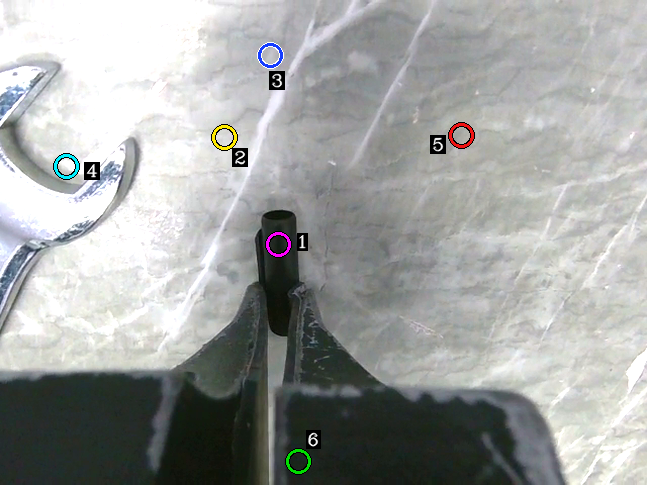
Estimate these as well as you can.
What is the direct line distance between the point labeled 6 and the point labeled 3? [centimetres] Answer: 11.6
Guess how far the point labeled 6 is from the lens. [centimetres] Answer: 3.1
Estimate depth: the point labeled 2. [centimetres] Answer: 13.0
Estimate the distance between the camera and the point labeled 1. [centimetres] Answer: 13.4
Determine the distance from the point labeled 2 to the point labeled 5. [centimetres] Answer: 7.4
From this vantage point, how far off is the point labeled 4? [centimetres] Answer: 12.7
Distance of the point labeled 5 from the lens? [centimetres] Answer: 14.1
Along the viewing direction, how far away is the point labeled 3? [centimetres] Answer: 12.4
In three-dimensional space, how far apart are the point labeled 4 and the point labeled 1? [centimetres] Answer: 6.7
